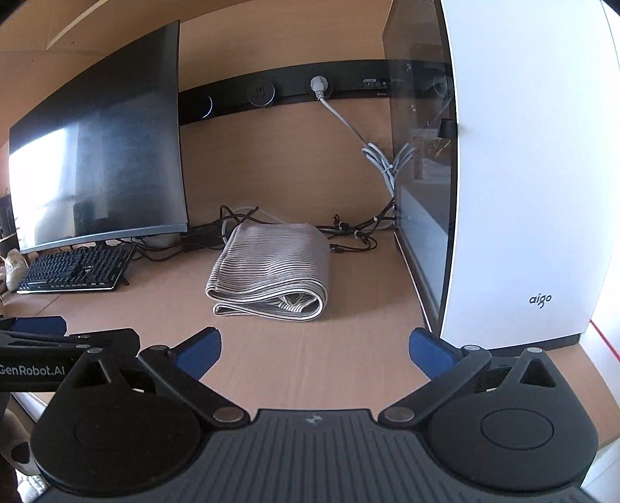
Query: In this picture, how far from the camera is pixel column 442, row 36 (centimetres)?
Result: 15.1
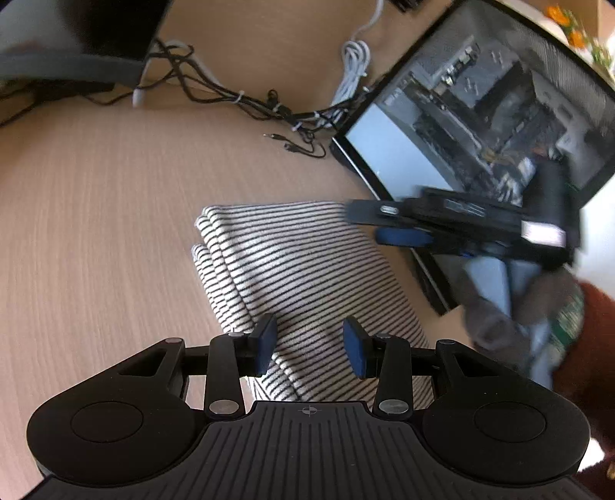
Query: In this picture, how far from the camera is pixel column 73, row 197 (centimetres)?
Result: 16.0
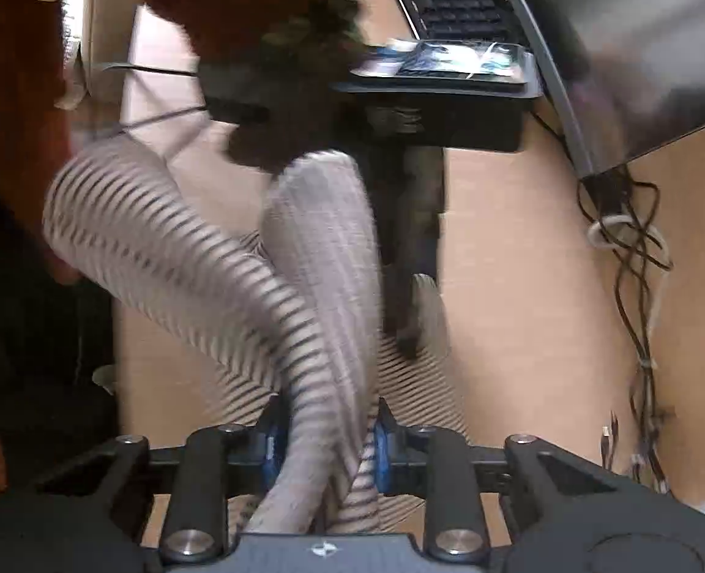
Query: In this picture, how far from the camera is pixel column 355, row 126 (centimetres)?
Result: 19.0
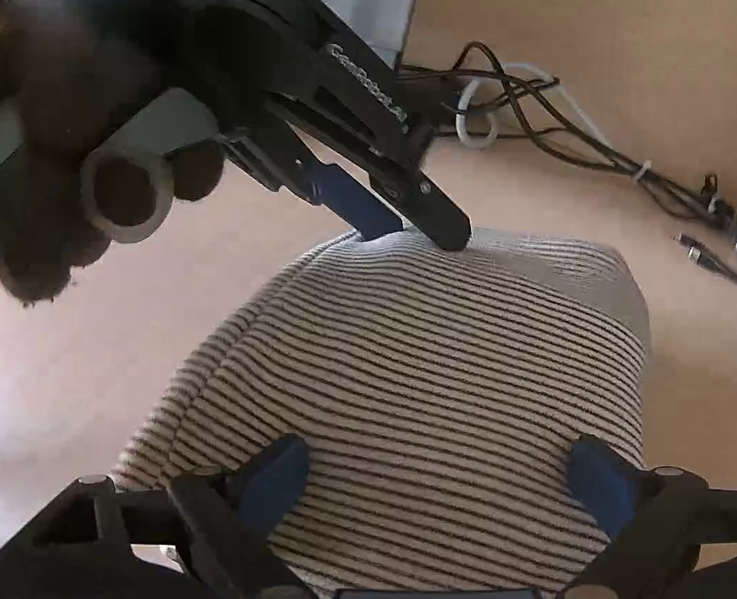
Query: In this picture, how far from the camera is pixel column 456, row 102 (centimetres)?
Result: 45.7
